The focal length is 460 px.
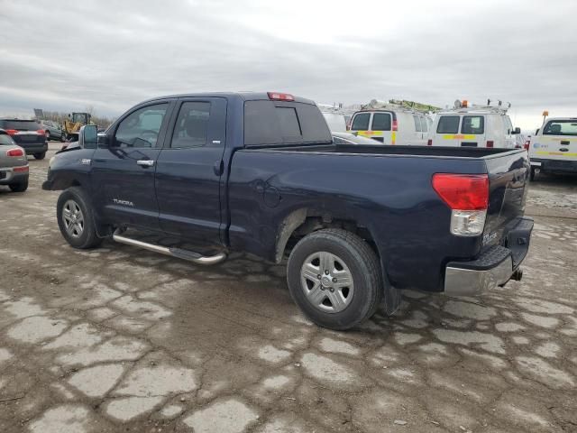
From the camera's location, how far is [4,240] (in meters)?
5.97

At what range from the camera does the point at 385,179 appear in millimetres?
3121

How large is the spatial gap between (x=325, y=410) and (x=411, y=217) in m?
1.32

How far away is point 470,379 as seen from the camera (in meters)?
2.91

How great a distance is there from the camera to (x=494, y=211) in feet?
10.2

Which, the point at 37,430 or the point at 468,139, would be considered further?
the point at 468,139

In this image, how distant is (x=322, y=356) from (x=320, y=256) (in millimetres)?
734

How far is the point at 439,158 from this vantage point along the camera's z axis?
294 centimetres

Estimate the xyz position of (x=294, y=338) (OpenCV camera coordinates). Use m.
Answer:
(0.04, 0.91, 3.40)

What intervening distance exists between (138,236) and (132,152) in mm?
1653

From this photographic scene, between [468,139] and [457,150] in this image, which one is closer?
[457,150]

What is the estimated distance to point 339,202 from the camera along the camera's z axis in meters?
3.31

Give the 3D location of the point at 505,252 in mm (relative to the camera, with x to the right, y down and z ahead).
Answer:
(1545, 254, 3250)

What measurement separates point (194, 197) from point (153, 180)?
23.3 inches

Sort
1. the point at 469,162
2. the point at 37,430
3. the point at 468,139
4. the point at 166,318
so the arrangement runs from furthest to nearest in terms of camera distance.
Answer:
the point at 468,139 → the point at 166,318 → the point at 469,162 → the point at 37,430

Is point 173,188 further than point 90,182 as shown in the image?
No

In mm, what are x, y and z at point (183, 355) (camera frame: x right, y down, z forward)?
(-719, 954, 3123)

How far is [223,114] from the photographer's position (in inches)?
162

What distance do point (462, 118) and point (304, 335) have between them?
11224 millimetres

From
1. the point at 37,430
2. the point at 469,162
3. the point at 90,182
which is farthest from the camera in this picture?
the point at 90,182

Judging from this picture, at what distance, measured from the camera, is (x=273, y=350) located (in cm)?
322

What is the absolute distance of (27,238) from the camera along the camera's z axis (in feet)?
20.0

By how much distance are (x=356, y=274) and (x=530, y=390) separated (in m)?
1.28
